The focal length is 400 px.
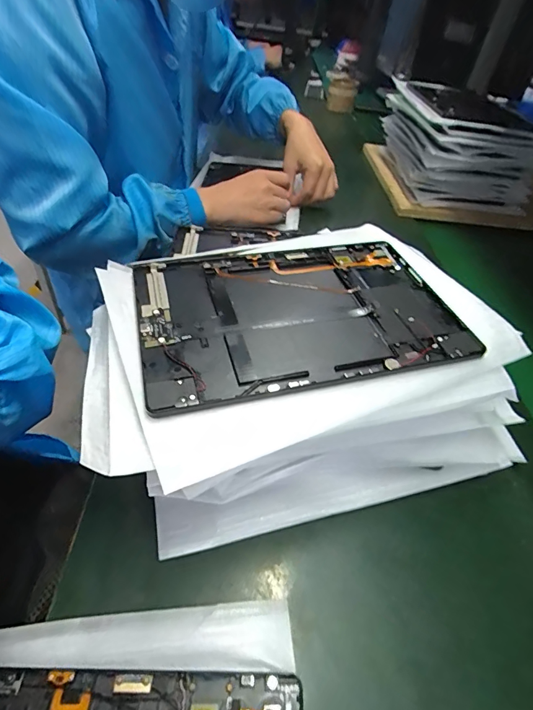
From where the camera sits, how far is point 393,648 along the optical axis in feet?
0.802

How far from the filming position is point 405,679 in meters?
0.235

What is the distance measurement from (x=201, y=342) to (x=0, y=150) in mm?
315

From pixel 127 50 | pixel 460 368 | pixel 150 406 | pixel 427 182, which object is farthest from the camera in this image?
pixel 427 182

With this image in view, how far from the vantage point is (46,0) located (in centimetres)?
34.1

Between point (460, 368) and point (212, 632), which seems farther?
point (460, 368)

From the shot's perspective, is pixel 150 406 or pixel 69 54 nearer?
pixel 150 406

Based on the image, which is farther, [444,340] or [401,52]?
[401,52]

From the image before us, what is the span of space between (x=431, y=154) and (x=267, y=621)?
56.2 cm

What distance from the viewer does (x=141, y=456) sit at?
21.4 centimetres

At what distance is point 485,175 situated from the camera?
1.808 feet

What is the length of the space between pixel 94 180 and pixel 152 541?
1.248 feet

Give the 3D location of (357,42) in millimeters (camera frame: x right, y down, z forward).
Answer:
(232, -794, 1008)

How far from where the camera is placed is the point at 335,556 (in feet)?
0.906

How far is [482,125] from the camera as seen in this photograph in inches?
18.70

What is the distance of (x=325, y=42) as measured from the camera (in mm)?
1191

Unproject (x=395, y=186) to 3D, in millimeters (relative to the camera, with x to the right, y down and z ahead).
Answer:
(212, -279, 655)

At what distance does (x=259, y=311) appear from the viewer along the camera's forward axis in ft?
0.983

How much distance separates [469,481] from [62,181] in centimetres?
48.1

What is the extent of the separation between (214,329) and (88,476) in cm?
26.4

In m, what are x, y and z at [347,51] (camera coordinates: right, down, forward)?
(0.214, -0.799, 1.044)

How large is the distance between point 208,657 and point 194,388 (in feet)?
0.508

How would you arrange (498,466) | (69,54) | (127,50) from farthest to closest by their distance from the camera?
(127,50)
(69,54)
(498,466)
